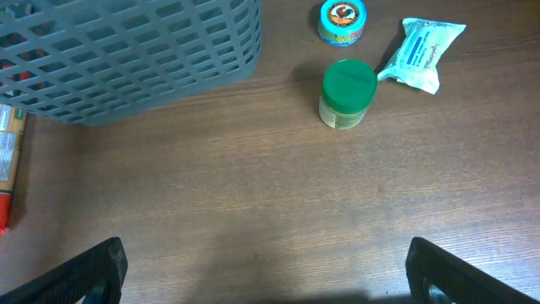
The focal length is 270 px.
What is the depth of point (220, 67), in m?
0.39
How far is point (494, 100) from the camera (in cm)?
39.5
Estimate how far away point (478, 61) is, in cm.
41.5
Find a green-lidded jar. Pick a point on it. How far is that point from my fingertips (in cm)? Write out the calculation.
Where the fingertips would meet: at (266, 251), depth ~ 9.5 cm
Green-lidded jar: at (349, 81), depth ~ 33.9 cm
Forward = object depth - fingertip depth = 33.9 - 9.5 = 24.4 cm
Right of the fingertips ~ 10.2 cm
Down from the fingertips ~ -12.1 cm
Distance = sqrt(forward**2 + right**2 + down**2) = sqrt(24.4**2 + 10.2**2 + (-12.1)**2) = 29.1 cm
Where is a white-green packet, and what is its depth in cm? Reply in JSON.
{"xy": [432, 35], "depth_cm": 40.1}
